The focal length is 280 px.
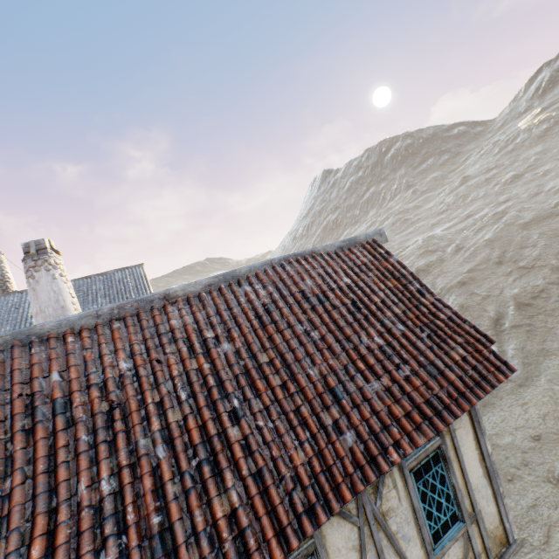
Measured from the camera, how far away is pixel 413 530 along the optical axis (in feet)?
13.3

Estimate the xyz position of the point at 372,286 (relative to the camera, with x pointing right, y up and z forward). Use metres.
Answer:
(1.94, -0.14, 5.84)

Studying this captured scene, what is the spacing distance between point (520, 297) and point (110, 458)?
103ft

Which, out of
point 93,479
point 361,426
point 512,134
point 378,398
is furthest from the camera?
point 512,134

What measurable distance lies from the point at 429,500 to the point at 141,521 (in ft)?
13.2

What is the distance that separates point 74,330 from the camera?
4.30 meters

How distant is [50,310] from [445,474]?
819cm

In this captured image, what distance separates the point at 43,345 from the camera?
408 cm

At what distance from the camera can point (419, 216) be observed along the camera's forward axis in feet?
193

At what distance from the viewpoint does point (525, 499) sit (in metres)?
13.9

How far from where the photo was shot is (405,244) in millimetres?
48688

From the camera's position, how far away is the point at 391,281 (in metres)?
6.03

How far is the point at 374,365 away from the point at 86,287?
51.0 feet

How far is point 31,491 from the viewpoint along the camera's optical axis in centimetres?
302

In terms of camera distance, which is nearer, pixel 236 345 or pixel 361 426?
pixel 361 426

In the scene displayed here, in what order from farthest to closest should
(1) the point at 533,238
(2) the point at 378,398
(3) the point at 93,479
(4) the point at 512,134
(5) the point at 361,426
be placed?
(4) the point at 512,134, (1) the point at 533,238, (2) the point at 378,398, (5) the point at 361,426, (3) the point at 93,479

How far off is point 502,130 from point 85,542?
98532 millimetres

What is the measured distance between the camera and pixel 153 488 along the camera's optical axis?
10.2 ft

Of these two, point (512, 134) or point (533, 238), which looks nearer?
point (533, 238)

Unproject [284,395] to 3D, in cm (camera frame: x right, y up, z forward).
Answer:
(7, -167, 404)

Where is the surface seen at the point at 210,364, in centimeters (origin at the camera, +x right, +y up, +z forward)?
(-105, -129, 423)

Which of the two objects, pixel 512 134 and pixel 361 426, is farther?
pixel 512 134

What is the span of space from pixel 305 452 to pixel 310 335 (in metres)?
1.76
